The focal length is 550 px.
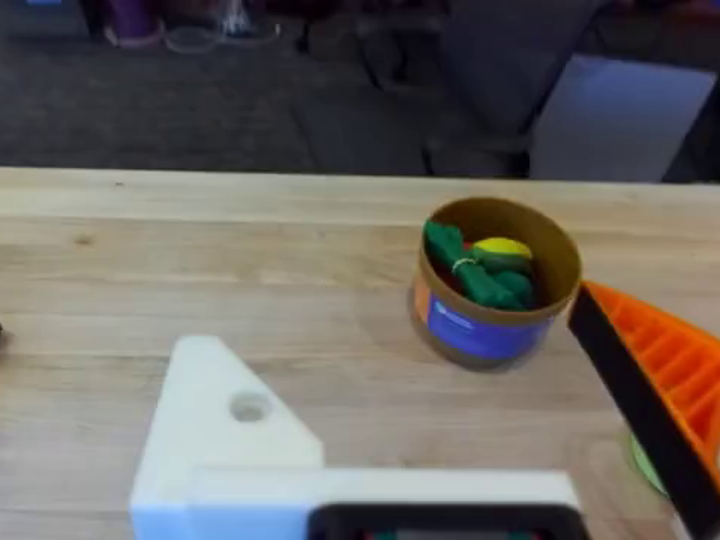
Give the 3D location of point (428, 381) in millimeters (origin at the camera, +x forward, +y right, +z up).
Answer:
(502, 62, -102)

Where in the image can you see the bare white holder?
(221, 435)

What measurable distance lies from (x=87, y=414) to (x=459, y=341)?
0.33 m

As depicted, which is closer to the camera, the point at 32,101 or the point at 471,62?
the point at 471,62

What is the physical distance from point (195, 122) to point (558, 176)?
1447mm

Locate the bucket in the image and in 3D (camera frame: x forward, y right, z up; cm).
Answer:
(492,300), at (44.0, 10.4, -2.4)

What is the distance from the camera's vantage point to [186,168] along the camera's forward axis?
2.06 m

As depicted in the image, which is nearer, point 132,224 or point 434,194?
point 132,224

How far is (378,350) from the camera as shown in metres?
0.52

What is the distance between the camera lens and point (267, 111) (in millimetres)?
2337

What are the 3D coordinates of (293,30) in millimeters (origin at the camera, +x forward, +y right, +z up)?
(2839, -350, 1245)

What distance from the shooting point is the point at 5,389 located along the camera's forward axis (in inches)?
18.14

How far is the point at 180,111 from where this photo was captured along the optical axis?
2.30m

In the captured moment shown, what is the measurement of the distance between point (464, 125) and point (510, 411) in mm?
1179

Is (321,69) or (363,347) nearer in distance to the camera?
(363,347)

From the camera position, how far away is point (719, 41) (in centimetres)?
261.0

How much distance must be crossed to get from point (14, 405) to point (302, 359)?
0.25 metres

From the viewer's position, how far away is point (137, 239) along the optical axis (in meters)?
0.59

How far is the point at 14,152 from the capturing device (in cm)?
207.0
